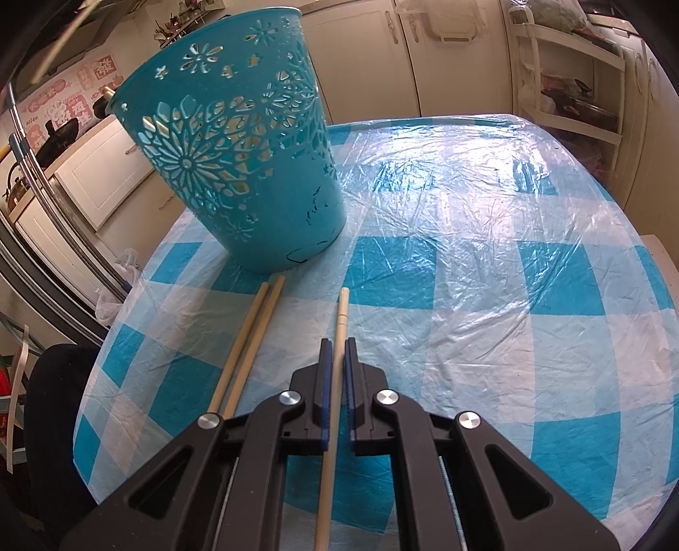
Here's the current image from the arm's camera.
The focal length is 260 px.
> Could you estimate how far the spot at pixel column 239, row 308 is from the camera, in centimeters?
Roughly 17.0 centimeters from the viewpoint.
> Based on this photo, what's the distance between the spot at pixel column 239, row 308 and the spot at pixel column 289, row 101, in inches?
I'd say 5.2 inches.
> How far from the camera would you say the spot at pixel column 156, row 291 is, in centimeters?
Approximately 21.4 centimeters.
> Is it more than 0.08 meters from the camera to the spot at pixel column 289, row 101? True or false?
true
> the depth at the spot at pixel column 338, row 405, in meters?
Estimated at 0.112 meters.
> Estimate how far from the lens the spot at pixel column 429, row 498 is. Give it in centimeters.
4.1 centimeters or so.
